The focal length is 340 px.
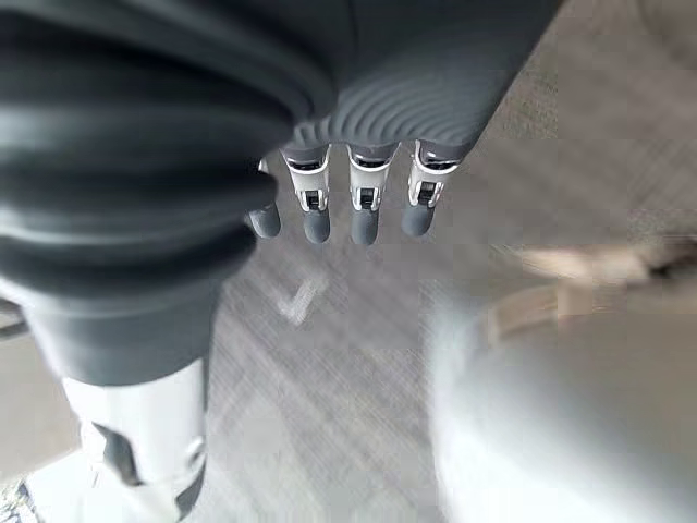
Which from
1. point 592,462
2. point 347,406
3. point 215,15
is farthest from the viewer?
point 347,406

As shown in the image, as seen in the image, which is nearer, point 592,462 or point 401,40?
point 401,40

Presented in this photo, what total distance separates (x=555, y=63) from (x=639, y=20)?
0.342 feet

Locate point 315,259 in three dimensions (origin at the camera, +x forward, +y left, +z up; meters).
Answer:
(0.734, 0.036, 0.040)

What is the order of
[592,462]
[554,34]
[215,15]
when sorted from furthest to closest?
[554,34] → [592,462] → [215,15]

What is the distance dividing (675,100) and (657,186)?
11.3 centimetres

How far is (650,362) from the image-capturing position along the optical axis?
9.8 cm

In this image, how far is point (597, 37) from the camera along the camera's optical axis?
18.92 inches

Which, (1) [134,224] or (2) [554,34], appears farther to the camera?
(2) [554,34]

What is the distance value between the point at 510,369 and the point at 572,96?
0.58 m

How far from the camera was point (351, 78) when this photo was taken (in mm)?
73

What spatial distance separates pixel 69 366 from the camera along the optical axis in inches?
2.40

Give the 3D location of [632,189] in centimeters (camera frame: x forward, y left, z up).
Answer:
(49.9, -43.5, 13.0)

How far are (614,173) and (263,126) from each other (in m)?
0.63

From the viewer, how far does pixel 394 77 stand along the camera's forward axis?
0.248 ft

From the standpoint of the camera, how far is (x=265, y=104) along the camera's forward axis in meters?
0.06

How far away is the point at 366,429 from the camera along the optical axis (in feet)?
2.34

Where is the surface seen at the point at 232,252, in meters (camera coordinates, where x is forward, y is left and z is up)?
(0.067, 0.019, 0.005)

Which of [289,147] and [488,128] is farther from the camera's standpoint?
[488,128]

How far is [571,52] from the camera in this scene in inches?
19.72

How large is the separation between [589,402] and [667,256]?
0.224 ft

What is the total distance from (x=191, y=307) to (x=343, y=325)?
662 millimetres

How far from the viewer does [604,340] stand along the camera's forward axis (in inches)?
4.22
